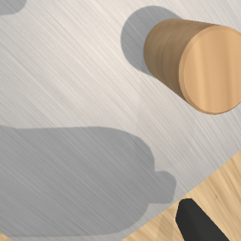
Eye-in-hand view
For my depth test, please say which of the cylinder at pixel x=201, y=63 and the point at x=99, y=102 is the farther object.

The farther one is the point at x=99, y=102.

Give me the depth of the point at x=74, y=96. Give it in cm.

About 11.6 centimetres.

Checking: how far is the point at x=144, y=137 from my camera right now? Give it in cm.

Somewhere near 12.9 centimetres.

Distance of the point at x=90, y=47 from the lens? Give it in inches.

4.3 inches or so.

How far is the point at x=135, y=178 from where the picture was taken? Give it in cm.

Looks like 13.6 centimetres.

